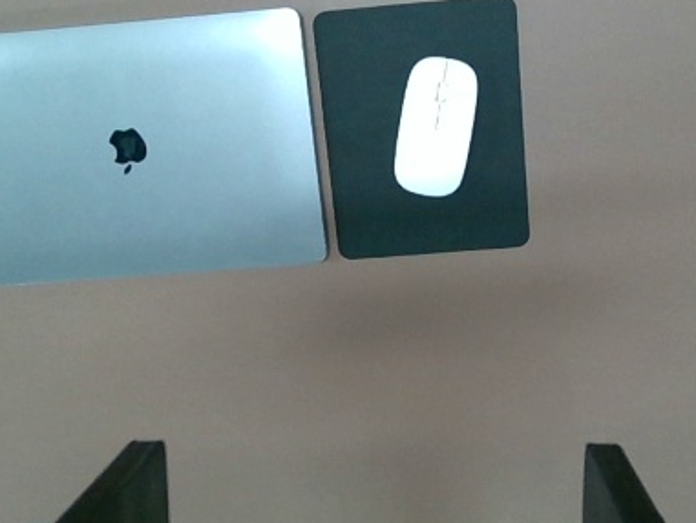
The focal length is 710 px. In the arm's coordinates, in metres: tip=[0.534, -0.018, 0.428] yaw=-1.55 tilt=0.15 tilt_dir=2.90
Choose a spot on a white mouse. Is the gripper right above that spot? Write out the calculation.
White mouse: at (435, 130)
Spot straight below the gripper: (429, 146)
Offset right in the image ≈ 0.004 m
Offset up in the image ≈ 0.013 m
Image right, in the arm's axes = (cos(yaw), sin(yaw)) = (cos(-1.55), sin(-1.55)) = (0.021, -1.000)
Image up, in the arm's axes = (-sin(yaw), cos(yaw)) = (1.000, 0.021)
Move = offset right · image right + offset up · image up = 0.004 · (0.021, -1.000) + 0.013 · (1.000, 0.021) = (0.013, -0.004) m
New position = tip + move = (0.534, -0.018) + (0.013, -0.004) = (0.547, -0.022) m
Length of the move = √(0.013² + (-0.004)²) = 0.014 m
Lined up (within 0.02 m)? 0.014 < 0.02, so yes
